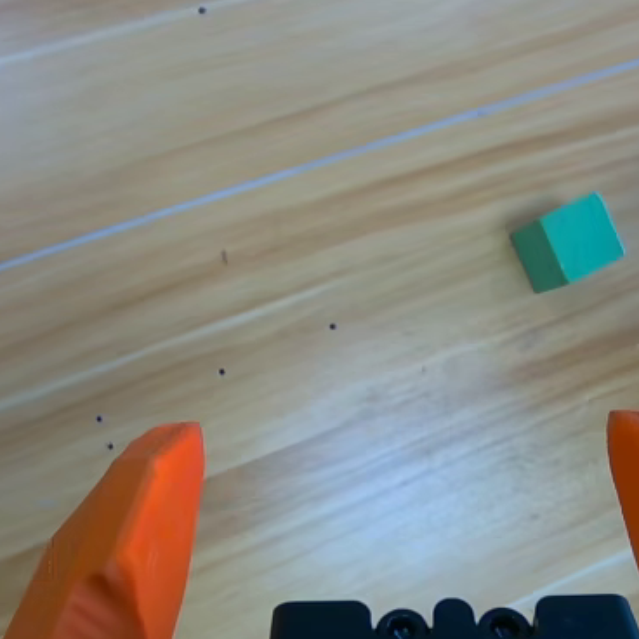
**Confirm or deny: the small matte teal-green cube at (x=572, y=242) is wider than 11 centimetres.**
no

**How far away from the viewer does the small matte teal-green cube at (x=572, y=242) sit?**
about 37.4 centimetres

